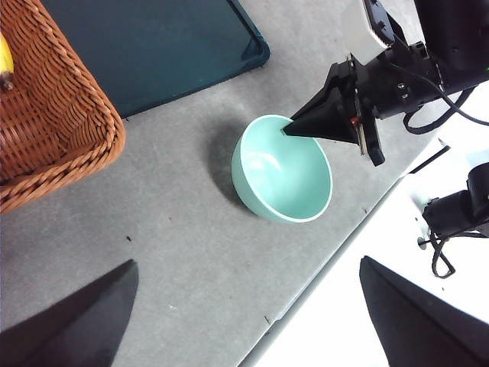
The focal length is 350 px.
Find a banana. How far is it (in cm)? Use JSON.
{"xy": [5, 56], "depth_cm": 26.8}
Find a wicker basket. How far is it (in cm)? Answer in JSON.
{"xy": [62, 130], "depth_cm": 29.9}
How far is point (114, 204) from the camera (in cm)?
31.7
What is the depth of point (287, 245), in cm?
40.0
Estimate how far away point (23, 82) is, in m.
0.30
